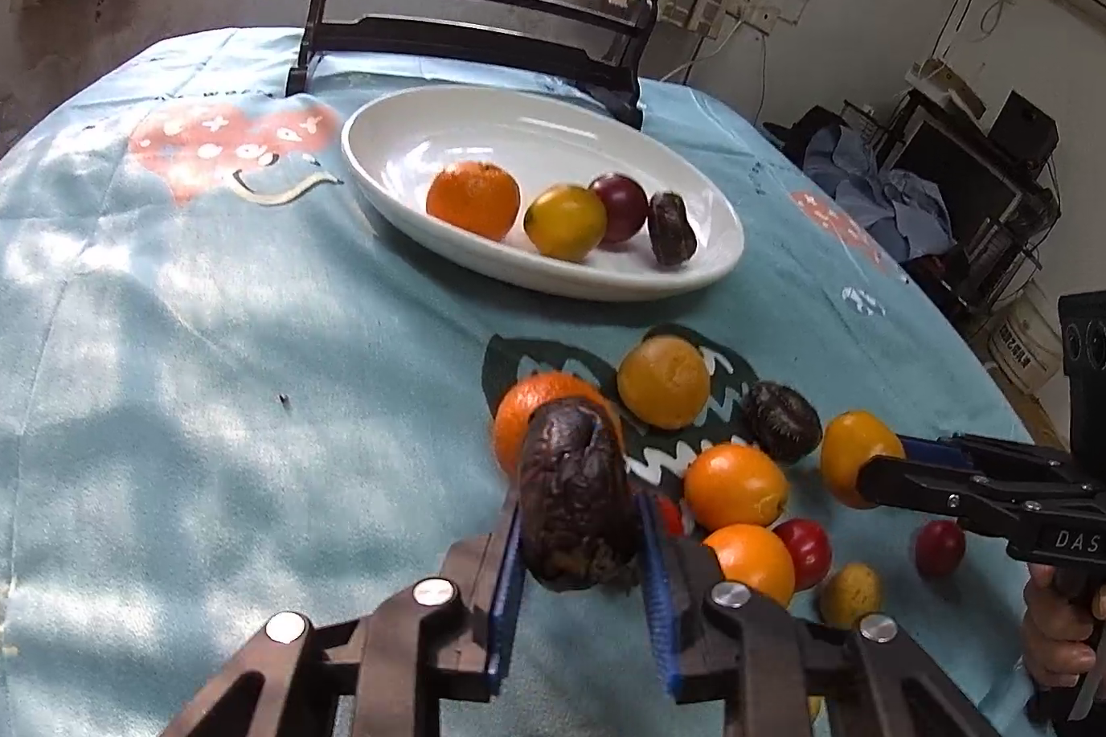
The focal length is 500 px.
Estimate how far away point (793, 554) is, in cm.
15.7
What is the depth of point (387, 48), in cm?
38.2
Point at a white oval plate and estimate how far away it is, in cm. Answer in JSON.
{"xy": [403, 137], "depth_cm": 28.3}
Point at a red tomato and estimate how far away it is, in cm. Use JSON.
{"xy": [804, 540], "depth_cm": 15.9}
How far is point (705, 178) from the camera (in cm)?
34.4
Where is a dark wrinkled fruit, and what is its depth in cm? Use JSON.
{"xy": [577, 504], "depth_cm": 9.3}
